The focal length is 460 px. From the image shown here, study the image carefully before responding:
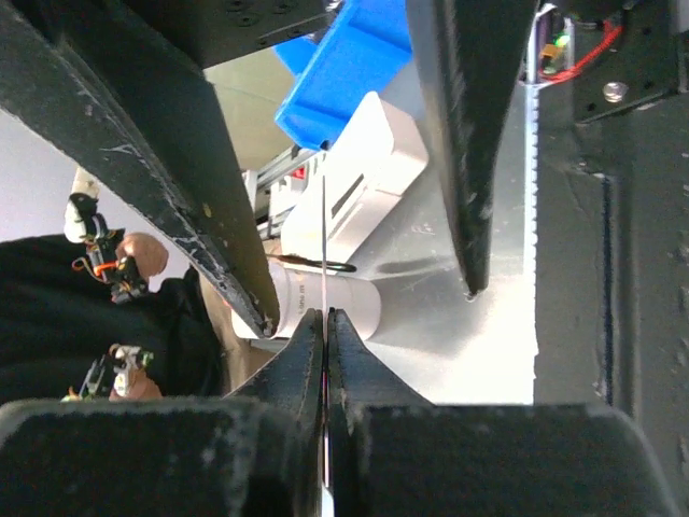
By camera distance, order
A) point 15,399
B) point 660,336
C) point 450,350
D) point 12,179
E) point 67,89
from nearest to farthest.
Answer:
1. point 67,89
2. point 660,336
3. point 450,350
4. point 15,399
5. point 12,179

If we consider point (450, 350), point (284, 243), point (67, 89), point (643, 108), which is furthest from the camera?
point (284, 243)

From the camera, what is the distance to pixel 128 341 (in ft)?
3.290

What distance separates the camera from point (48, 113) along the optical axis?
0.076 m

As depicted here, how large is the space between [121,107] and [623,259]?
0.342 m

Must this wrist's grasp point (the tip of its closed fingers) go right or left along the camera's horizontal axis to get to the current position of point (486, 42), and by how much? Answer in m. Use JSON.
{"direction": "right", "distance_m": 0.029}

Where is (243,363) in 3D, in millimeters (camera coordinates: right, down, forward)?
(-209, 217, 951)

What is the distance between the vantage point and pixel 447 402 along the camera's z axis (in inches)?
17.78

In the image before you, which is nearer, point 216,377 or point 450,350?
point 450,350

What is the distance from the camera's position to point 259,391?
79mm

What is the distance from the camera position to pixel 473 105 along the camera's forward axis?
82mm

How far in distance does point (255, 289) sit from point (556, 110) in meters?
0.361

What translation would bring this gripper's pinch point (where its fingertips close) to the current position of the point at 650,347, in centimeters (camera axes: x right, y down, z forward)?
(20.4, 4.0, 15.5)

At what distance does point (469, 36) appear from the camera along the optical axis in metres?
0.074

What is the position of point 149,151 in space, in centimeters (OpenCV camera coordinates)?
(-3.6, -2.0, 8.5)

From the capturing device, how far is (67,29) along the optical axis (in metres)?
0.068

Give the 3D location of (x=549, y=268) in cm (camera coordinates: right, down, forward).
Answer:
(16.4, 0.8, 37.6)

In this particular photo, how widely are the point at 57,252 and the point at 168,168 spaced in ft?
3.759

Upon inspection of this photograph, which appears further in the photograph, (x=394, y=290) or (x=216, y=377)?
(x=216, y=377)

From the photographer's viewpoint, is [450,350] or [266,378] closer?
[266,378]

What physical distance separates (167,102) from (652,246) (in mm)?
325

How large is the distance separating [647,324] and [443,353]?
0.639 ft

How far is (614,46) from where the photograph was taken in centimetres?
35.0

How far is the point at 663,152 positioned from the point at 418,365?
11.50 inches

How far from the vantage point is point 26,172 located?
5.661 ft

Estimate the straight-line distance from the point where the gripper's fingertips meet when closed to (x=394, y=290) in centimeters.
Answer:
40.4

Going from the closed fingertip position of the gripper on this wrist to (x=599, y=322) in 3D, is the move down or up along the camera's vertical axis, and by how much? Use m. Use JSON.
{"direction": "down", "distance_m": 0.028}
